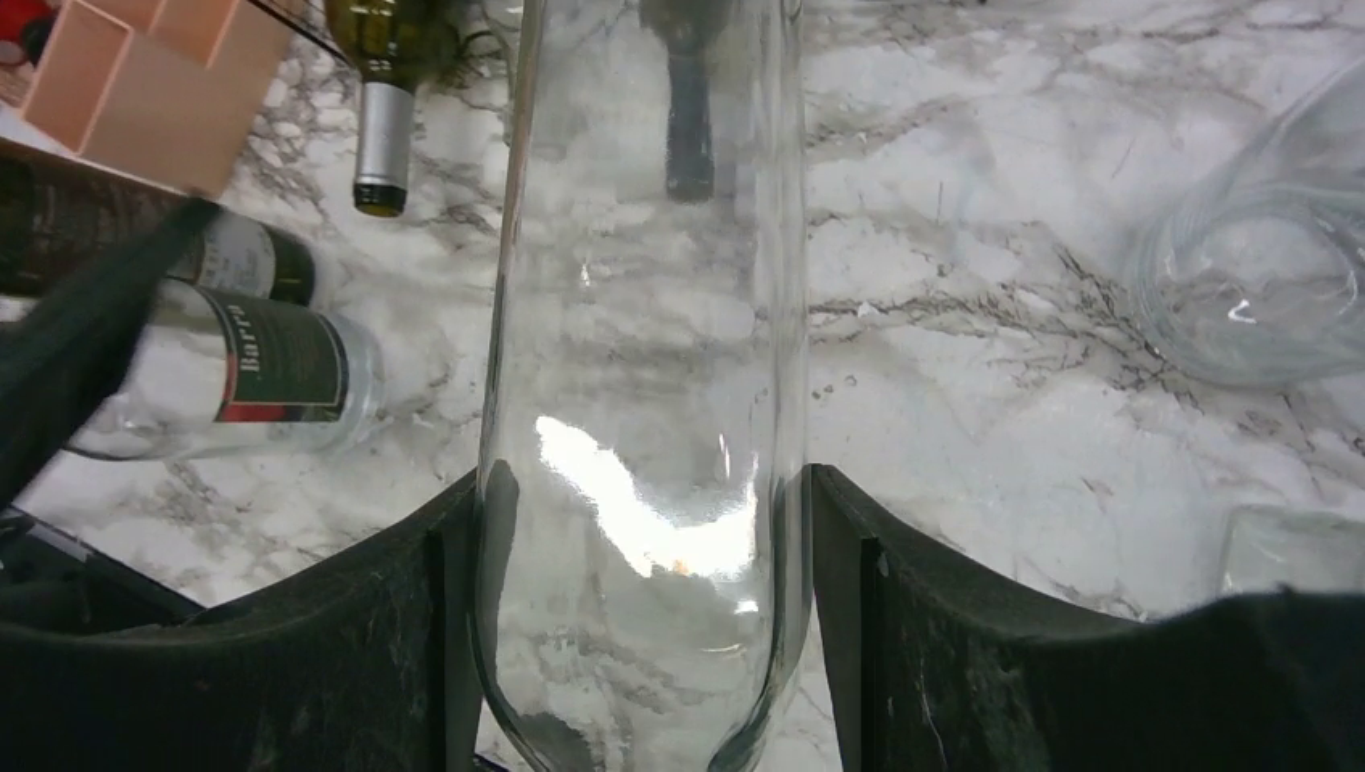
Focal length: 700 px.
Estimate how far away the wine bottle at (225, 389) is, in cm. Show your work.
Real span ≈ 8.4 cm
Edges: (225, 293), (225, 454)
Span in the image = 454 - 293 = 161 px
Depth = focal length × real span / span in the image = 700 × 8.4 / 161 = 36.5 cm
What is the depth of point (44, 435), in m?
0.14
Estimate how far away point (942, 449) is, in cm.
34.5
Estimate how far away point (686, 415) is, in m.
0.14
